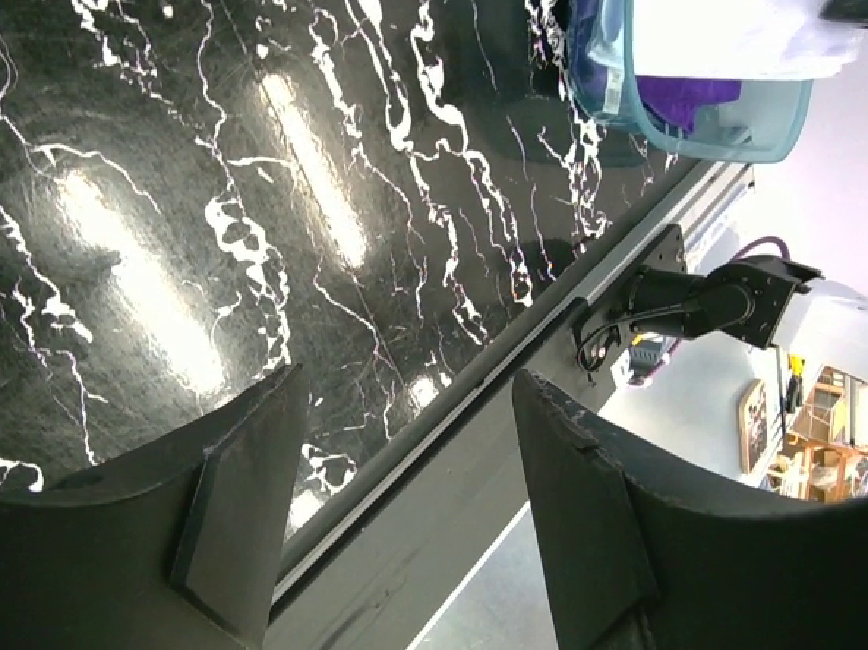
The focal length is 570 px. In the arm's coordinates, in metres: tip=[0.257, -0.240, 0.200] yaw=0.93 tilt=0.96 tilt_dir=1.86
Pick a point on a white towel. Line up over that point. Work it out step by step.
White towel: at (722, 12)
Spot straight below the gripper: (170, 297)
Offset right in the picture ~ 0.379 m
Offset up in the picture ~ 0.201 m
Picture right, in the arm's axes = (cos(yaw), sin(yaw)) = (cos(0.93), sin(0.93)) = (0.598, 0.802)
Picture up, in the arm's axes = (-sin(yaw), cos(yaw)) = (-0.802, 0.598)
Move = offset right * picture right + offset up * picture up = 0.379 * (0.598, 0.802) + 0.201 * (-0.802, 0.598) = (0.065, 0.424) m
New position = tip + move = (0.257, -0.240) + (0.065, 0.424) = (0.322, 0.184) m
Length of the move = sqrt(0.065**2 + 0.424**2) = 0.429 m
Lined up before moving (within 0.02 m)? 0.429 >= 0.02, so no
